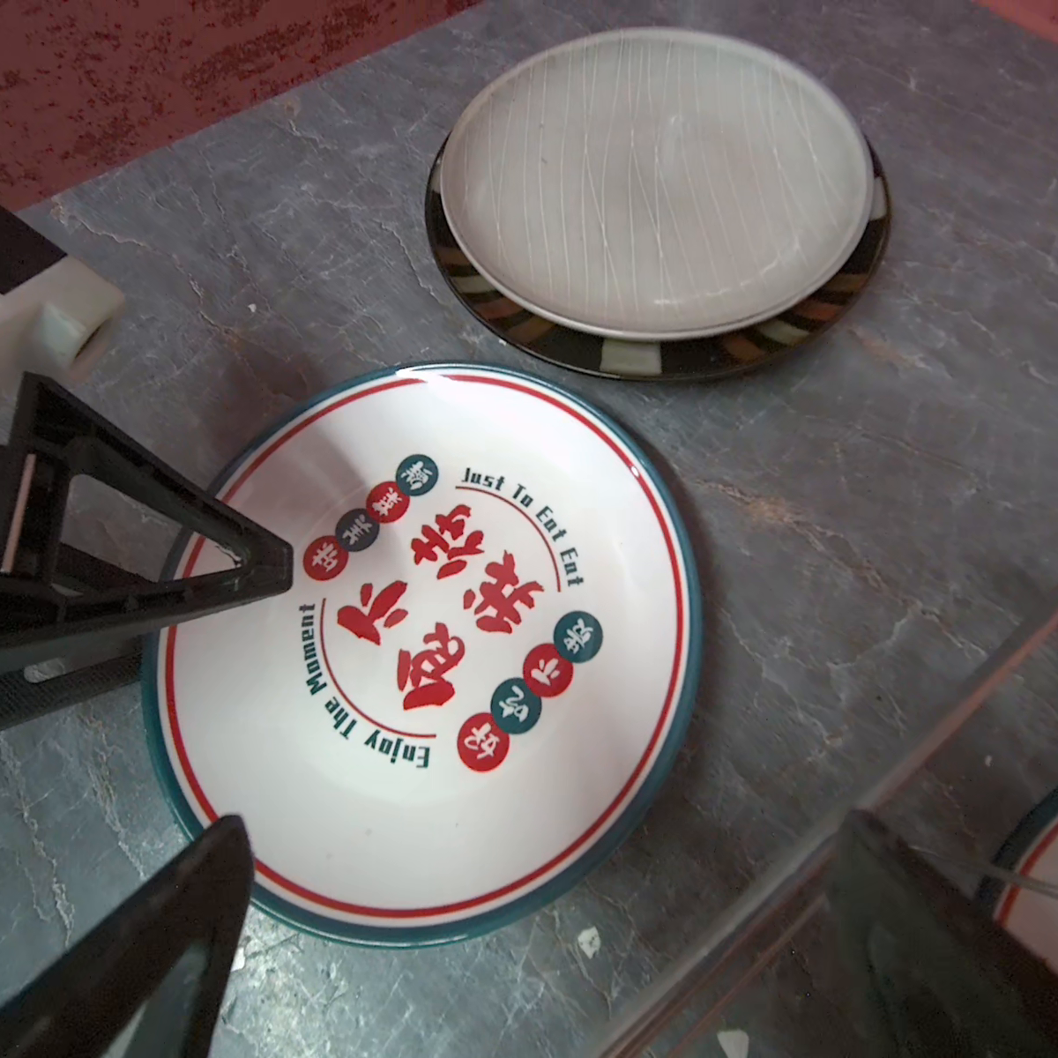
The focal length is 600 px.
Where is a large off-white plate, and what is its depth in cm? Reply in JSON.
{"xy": [656, 167], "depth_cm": 31.6}
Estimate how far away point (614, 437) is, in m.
0.235
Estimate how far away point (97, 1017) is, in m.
0.064
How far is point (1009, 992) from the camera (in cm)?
6.1
